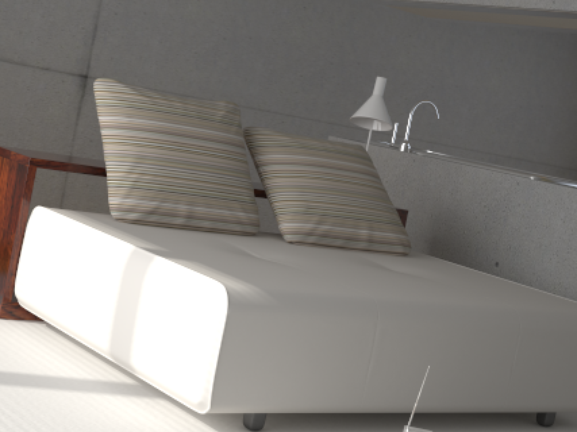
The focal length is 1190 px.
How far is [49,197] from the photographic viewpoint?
7.93m

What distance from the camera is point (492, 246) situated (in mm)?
6779

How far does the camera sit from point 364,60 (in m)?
9.26

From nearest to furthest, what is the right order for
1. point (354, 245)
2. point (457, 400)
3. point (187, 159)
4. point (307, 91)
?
point (457, 400) → point (187, 159) → point (354, 245) → point (307, 91)

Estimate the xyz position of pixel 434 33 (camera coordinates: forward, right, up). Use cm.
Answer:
(963, 119, 149)

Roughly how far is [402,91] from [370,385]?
17.7 ft

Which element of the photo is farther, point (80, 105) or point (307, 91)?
point (307, 91)

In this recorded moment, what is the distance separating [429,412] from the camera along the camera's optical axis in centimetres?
469

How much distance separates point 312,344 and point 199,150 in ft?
4.94

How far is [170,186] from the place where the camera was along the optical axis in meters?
5.29

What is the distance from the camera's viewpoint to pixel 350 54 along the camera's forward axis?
30.1 feet

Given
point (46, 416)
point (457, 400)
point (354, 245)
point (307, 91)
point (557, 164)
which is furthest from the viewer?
point (557, 164)

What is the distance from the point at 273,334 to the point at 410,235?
331 centimetres

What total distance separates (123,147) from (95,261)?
2.46 feet

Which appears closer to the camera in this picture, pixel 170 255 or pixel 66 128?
pixel 170 255

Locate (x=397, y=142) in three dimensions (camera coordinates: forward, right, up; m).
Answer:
(9.62, 0.89, 0.60)

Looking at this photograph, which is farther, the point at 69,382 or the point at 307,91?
the point at 307,91

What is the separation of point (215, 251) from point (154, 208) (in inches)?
20.5

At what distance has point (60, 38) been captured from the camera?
305 inches

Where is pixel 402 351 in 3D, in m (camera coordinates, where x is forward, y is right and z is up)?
(4.50, 0.42, -0.50)

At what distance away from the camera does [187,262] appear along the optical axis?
4376 mm

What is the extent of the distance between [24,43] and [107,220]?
286 centimetres

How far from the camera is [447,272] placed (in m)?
5.71
